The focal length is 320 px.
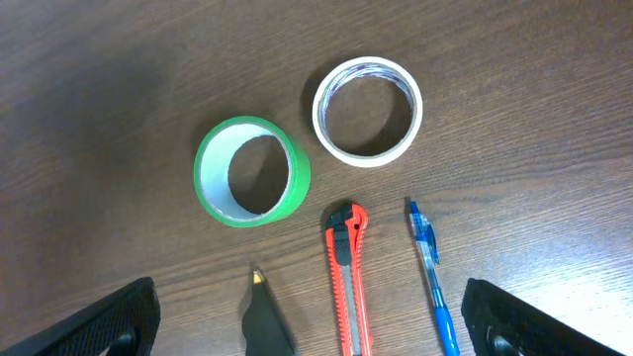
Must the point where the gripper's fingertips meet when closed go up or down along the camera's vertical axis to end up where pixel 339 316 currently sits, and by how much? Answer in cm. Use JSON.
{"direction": "down", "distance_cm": 8.7}

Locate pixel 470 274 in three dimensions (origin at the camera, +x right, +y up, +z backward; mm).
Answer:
(130, -81, -265)

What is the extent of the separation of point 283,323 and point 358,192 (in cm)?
13.6

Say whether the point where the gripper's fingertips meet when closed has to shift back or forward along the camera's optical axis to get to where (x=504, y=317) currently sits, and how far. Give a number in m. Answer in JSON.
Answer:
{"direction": "back", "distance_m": 0.019}

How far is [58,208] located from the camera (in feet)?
1.166

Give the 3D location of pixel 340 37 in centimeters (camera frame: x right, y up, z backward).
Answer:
(2.5, 13.1, -30.0)

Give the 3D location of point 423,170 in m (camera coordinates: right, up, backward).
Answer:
(0.095, 0.006, -0.277)

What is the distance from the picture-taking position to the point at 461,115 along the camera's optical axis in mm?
274

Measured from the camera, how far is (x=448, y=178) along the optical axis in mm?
273

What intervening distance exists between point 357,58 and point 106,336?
0.255m

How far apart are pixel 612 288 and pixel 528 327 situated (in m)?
0.259

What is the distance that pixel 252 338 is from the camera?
284 millimetres

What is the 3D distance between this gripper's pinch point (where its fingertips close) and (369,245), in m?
0.196

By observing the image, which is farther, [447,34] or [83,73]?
[83,73]

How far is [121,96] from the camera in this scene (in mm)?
347

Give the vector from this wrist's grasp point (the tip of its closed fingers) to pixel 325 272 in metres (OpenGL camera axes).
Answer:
(0.011, -0.051, -0.195)

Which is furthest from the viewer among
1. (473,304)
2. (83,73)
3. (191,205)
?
(83,73)

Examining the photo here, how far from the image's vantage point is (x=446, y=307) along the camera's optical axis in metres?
0.261

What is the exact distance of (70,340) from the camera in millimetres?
61

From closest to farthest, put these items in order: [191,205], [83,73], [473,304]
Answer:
[473,304] < [191,205] < [83,73]

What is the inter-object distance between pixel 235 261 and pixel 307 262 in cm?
7.0

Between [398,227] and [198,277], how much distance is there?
0.650 ft

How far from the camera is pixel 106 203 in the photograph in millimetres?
343

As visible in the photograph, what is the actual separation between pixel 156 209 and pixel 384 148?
0.236 metres

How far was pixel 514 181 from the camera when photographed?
262 mm

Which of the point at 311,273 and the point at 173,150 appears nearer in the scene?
the point at 311,273

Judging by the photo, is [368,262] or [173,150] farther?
[173,150]
